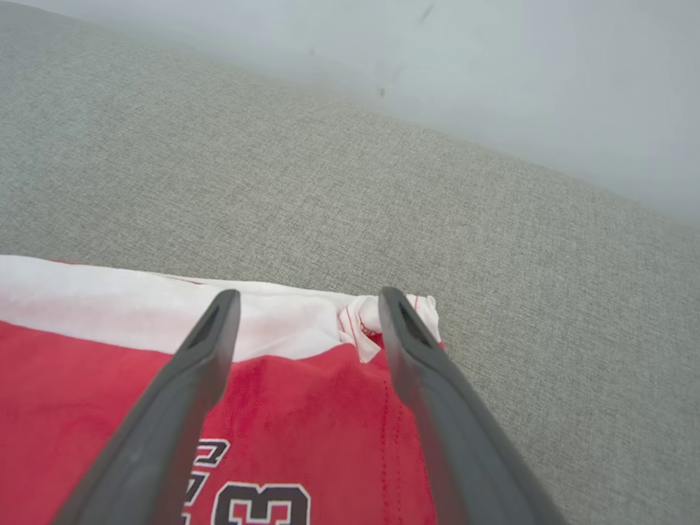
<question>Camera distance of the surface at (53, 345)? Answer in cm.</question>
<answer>13.4 cm.</answer>
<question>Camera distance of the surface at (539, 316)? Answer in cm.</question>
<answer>17.9 cm.</answer>
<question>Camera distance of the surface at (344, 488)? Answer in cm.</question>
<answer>11.6 cm.</answer>
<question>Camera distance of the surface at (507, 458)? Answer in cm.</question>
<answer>6.1 cm.</answer>
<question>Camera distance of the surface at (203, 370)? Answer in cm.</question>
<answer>7.5 cm.</answer>
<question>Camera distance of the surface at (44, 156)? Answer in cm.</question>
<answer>21.3 cm.</answer>
